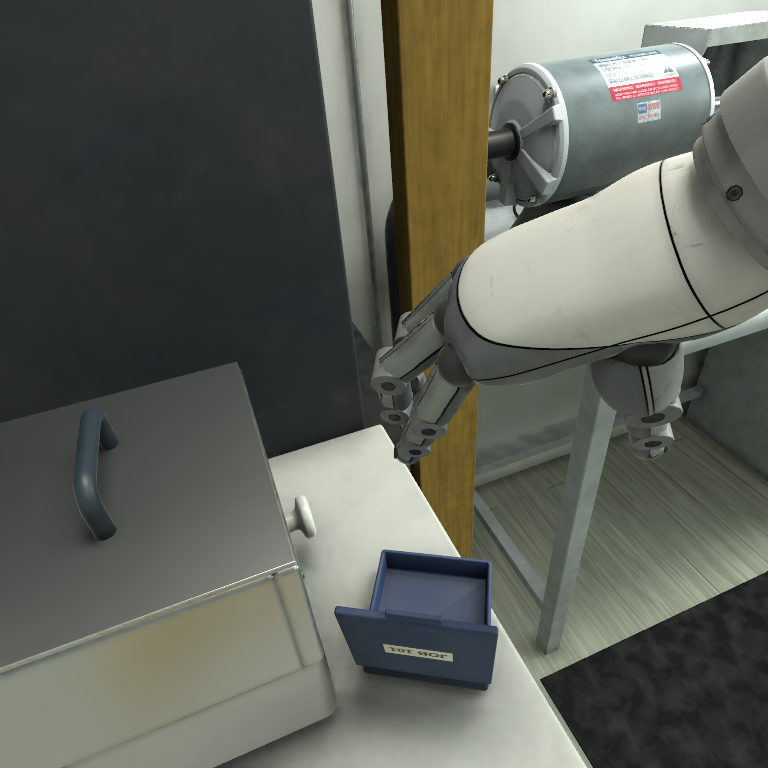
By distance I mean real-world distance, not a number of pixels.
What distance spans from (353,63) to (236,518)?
34.90 inches

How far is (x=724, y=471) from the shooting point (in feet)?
5.43

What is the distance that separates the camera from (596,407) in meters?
0.81

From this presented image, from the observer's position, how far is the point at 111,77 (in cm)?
33.6

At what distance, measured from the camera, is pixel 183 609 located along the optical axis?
0.23 m

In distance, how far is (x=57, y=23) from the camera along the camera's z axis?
1.028ft

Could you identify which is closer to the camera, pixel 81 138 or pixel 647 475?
pixel 81 138

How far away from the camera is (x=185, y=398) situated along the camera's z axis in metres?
0.35

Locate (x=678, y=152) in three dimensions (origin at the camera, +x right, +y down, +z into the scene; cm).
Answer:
(40.3, -31.7, 73.2)

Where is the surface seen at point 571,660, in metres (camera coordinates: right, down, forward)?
(0.434, 0.640, 1.238)

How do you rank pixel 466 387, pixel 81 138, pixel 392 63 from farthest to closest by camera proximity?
pixel 392 63, pixel 81 138, pixel 466 387

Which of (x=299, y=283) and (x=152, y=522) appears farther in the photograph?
(x=299, y=283)

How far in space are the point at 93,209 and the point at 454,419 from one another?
1.587ft

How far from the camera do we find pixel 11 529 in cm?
27.2

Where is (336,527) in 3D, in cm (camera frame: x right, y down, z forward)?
(-4.2, 12.6, 46.9)

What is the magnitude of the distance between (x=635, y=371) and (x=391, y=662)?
0.25m

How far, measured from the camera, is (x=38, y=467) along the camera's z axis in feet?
1.01

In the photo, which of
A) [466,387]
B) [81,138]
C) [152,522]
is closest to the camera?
[466,387]

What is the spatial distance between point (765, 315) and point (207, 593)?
2.575 ft

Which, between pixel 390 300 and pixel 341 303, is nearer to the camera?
pixel 341 303

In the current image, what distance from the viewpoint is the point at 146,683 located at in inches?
9.88

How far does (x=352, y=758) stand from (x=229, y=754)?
2.90 inches

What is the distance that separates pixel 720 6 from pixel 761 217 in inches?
53.71
